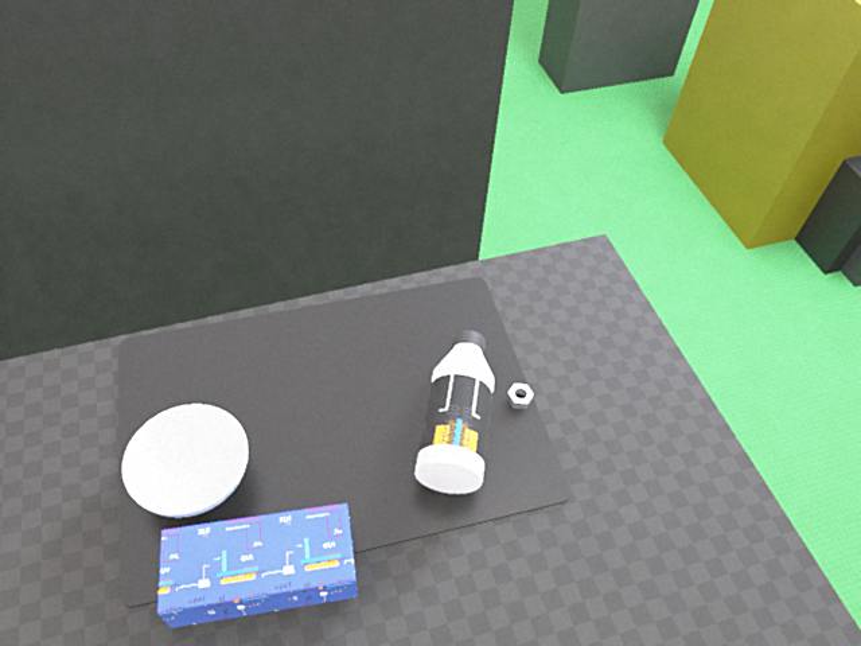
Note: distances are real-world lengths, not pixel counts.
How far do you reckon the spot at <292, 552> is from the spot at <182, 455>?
14 centimeters.
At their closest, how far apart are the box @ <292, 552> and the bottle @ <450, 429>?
6 centimeters.
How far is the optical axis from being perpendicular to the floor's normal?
52 deg.
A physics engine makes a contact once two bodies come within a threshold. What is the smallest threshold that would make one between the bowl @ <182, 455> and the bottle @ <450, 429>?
13 centimeters.
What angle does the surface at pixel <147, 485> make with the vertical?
41 deg.
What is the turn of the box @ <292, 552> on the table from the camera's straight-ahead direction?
77 deg.
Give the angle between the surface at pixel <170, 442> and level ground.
48 deg.
